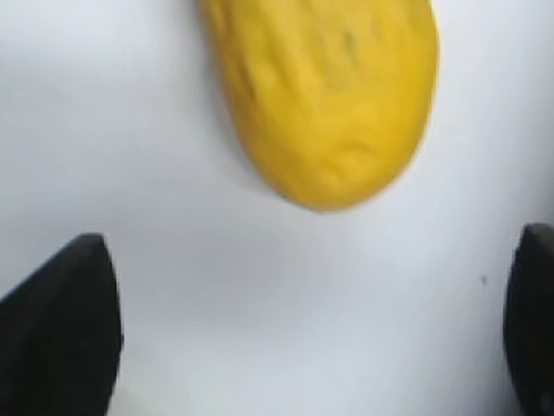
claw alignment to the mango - left by 1 mm / up by 28 mm
